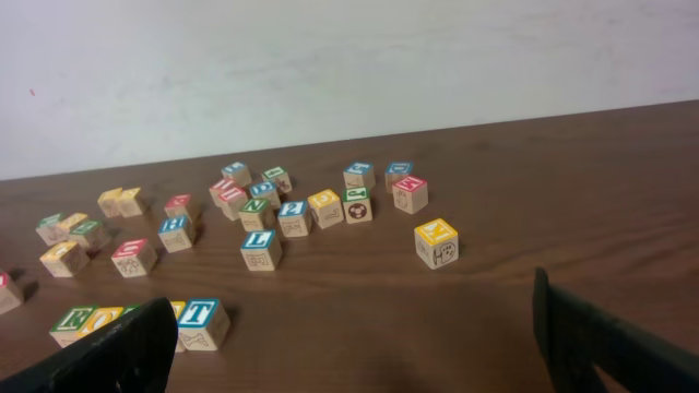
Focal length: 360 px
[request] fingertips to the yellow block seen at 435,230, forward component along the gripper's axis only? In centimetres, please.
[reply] 21.6 cm
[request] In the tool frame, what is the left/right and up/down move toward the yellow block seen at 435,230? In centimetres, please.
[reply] right: 8.2 cm, down: 9.7 cm
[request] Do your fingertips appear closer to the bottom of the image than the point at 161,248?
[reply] yes
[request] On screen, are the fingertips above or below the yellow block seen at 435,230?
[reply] below
